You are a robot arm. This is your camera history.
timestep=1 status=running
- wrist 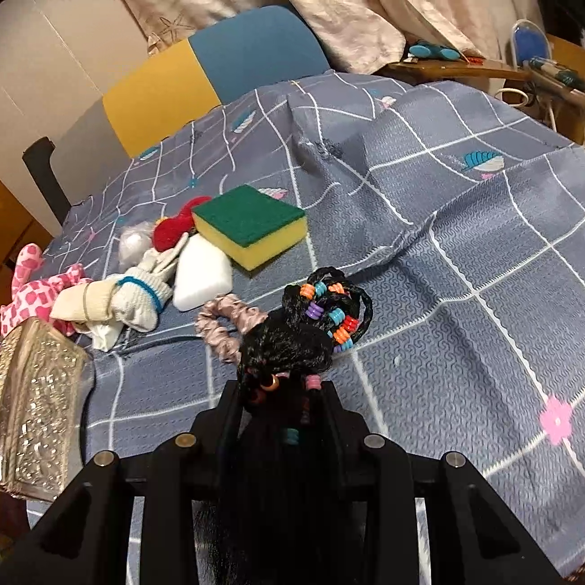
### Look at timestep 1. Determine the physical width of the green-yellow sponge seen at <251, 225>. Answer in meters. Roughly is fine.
0.08 m

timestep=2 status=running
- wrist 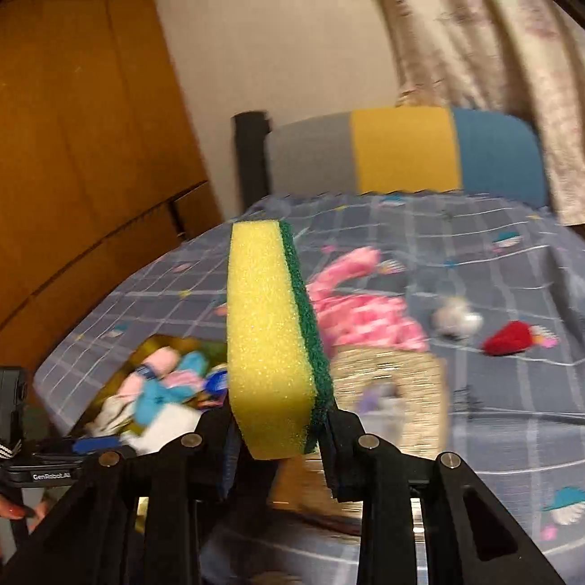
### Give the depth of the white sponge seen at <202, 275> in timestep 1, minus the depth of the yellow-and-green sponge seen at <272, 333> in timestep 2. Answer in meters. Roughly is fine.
0.16 m

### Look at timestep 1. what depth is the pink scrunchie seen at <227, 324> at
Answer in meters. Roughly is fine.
0.22 m

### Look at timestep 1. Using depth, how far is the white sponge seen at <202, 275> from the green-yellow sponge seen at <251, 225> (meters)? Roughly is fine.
0.07 m

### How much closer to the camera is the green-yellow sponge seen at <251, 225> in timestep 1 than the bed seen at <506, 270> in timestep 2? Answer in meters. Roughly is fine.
0.22 m

